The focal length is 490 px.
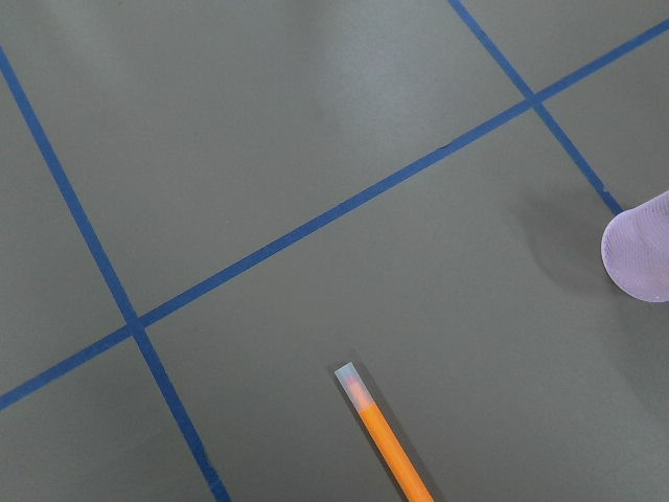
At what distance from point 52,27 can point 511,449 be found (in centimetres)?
54.7

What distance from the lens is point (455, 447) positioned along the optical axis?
37.6cm

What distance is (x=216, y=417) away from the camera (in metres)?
0.377

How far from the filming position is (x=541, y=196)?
42.7 cm

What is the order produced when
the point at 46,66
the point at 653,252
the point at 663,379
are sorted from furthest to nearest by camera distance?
1. the point at 46,66
2. the point at 663,379
3. the point at 653,252

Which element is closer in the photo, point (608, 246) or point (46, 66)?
point (608, 246)

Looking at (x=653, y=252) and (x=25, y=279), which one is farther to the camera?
(x=25, y=279)

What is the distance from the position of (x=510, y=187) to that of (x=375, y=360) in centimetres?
19.2

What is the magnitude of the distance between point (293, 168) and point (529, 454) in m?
0.301

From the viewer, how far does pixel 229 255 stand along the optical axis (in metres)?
0.407

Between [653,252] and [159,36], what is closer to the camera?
[653,252]

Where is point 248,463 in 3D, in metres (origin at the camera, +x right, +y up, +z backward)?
(-0.066, -0.160, -0.370)

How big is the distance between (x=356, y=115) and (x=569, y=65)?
20.9 cm

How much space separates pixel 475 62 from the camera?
45.6cm

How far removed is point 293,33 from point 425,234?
0.748 feet

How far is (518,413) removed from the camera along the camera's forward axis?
0.383m

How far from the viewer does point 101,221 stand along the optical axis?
1.346 feet

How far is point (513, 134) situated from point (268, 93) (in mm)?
226

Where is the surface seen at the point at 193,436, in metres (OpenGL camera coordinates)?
(-0.108, -0.141, -0.373)

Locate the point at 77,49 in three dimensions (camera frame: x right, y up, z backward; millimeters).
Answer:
(-237, 188, -447)

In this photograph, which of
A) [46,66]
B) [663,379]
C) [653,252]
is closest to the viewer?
[653,252]

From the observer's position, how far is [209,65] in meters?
0.447

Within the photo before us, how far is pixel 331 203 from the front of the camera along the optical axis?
1.378ft
